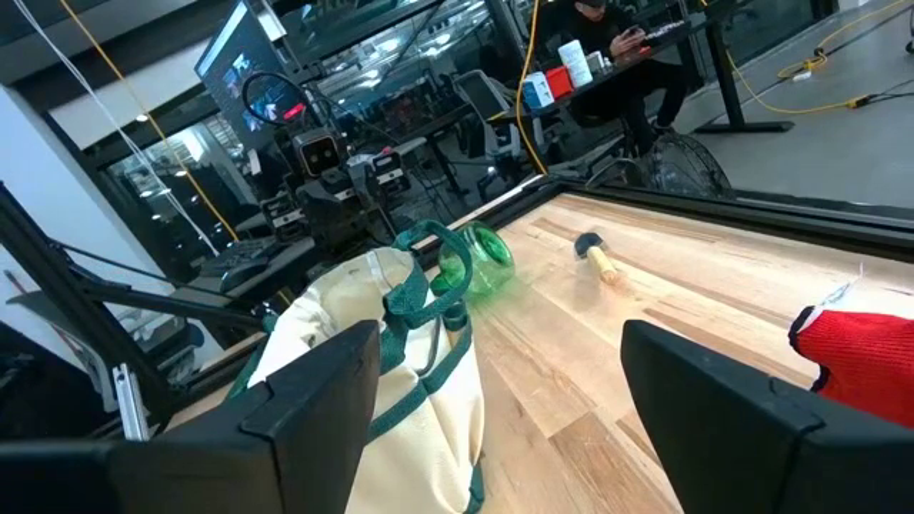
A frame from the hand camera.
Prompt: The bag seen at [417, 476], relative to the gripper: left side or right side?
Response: left

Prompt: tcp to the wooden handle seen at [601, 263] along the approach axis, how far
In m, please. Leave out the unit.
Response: 0.362

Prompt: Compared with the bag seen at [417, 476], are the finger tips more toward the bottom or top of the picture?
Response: top

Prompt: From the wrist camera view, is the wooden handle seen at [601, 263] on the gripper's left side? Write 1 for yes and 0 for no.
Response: 0

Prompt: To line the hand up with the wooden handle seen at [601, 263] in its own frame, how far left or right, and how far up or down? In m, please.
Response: 0.135 to the right, then 0.122 down

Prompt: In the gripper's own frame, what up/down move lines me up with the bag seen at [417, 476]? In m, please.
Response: 0.154 down

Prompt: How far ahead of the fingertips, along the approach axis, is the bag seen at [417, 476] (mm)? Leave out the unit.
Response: 106

